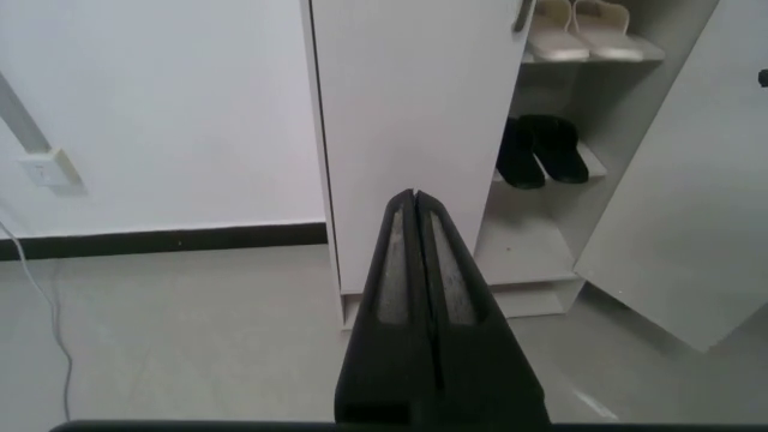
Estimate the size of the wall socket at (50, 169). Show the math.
True span ≈ 9.3 cm
Opposite edges: (27, 174), (72, 165)
Span in the image = √((72 - 27)² + (174 - 165)²) = 46 px
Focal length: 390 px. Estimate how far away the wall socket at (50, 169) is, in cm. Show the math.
Distance from the camera = focal length × true span / span in the image = 390 × 9.3 / 46 = 78.8 cm
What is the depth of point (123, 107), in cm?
77.0
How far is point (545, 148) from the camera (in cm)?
76.4
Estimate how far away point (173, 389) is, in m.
0.81
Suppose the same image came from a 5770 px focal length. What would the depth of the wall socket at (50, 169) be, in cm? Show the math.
Distance from the camera = focal length × true span / span in the image = 5770 × 9.3 / 46 = 1166.5 cm
